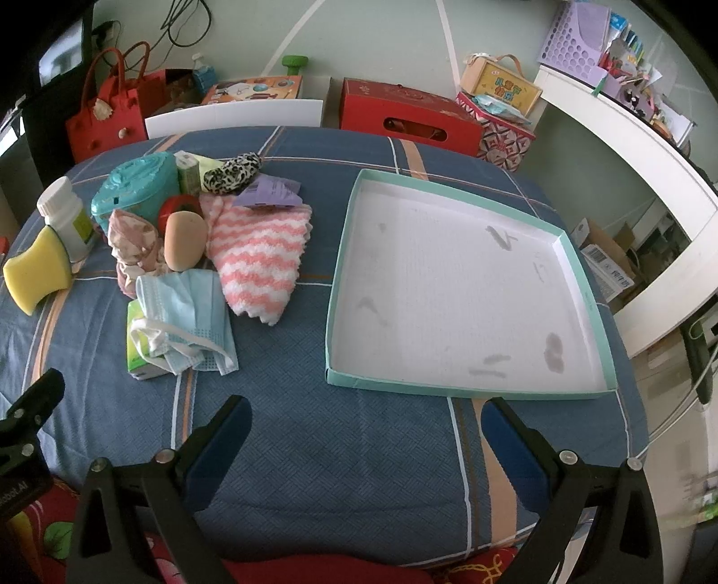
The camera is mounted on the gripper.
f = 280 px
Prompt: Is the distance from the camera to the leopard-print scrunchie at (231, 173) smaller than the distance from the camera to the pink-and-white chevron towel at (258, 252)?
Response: No.

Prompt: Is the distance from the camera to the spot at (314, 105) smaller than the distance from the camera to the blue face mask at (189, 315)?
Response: No.

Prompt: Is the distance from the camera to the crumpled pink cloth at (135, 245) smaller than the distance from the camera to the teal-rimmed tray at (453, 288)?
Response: Yes.

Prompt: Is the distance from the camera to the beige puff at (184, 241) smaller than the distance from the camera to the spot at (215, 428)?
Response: No.

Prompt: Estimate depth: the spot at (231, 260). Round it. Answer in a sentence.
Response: The spot at (231, 260) has a depth from the camera of 19 cm.

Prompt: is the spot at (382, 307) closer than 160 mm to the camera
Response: No.

